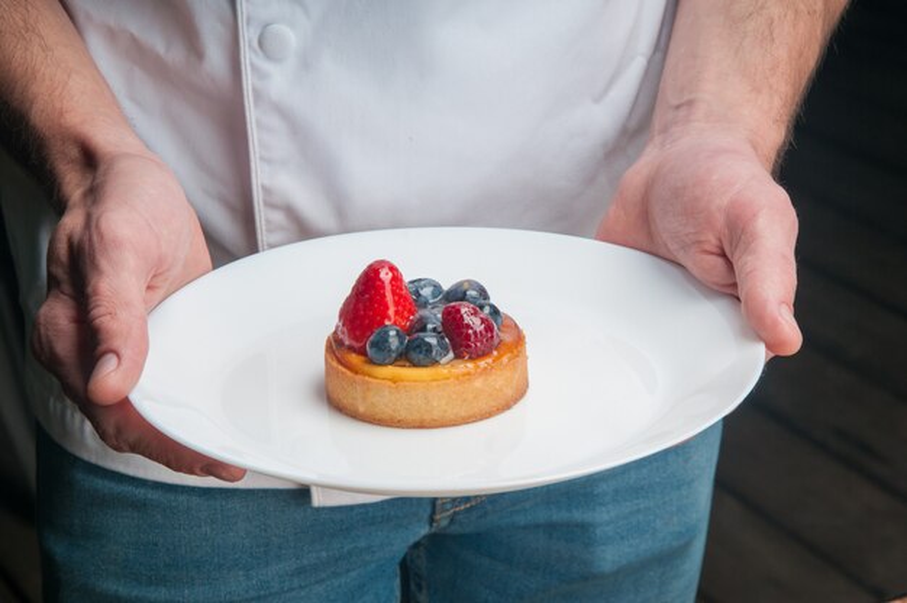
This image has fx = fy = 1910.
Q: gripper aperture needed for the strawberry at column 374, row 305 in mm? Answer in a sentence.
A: Measured across, the strawberry at column 374, row 305 comes to 28 millimeters.
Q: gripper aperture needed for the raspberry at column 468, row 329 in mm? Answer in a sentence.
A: Measured across, the raspberry at column 468, row 329 comes to 20 millimeters.
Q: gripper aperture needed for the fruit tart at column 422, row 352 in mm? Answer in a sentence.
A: Measured across, the fruit tart at column 422, row 352 comes to 83 millimeters.
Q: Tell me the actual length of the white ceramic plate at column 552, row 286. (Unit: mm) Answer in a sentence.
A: Judging from the image, the white ceramic plate at column 552, row 286 is about 248 millimeters long.
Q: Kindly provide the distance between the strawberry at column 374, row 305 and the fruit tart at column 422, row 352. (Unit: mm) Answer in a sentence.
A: The estimated distance from the fruit tart at column 422, row 352 to the strawberry at column 374, row 305 is 32 millimeters.
